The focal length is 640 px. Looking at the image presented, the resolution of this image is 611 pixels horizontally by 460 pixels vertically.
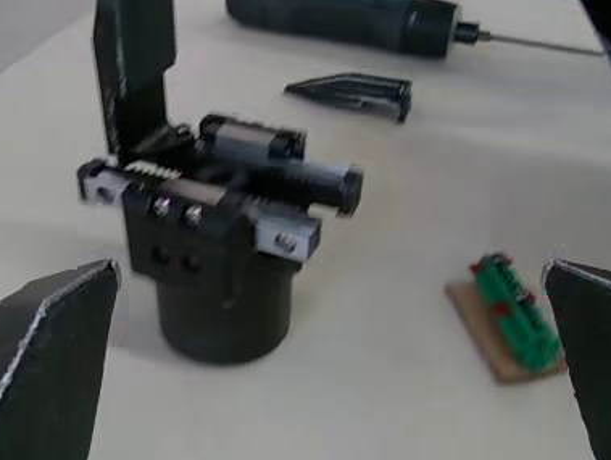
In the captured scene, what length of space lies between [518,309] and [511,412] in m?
0.037

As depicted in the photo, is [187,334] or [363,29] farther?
[363,29]

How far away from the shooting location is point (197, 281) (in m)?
0.186

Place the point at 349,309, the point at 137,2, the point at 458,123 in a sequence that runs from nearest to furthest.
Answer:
the point at 137,2 → the point at 349,309 → the point at 458,123

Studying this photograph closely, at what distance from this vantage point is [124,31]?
0.557 feet

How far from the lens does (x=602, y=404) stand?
0.087 metres

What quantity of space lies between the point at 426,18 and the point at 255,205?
0.295m

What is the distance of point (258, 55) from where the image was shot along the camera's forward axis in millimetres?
437

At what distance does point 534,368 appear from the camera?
0.704ft

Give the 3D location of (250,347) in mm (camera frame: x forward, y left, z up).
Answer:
(213, 19, -39)

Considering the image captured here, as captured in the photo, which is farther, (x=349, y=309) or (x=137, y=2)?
(x=349, y=309)

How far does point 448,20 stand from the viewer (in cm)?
43.1

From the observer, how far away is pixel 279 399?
0.673 ft

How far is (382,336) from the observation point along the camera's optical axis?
0.755ft

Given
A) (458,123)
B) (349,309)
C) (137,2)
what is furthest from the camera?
(458,123)

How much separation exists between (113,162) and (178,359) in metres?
0.070

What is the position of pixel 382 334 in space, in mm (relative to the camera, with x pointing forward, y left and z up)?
(230, -27, -38)

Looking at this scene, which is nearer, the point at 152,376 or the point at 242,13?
the point at 152,376

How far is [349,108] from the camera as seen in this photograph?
1.234 ft

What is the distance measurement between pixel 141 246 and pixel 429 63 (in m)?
0.307

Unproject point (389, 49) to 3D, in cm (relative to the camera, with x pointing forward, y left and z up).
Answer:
(44.8, -5.7, 12.5)

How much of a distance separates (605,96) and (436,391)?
28.1 centimetres

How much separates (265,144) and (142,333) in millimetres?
81
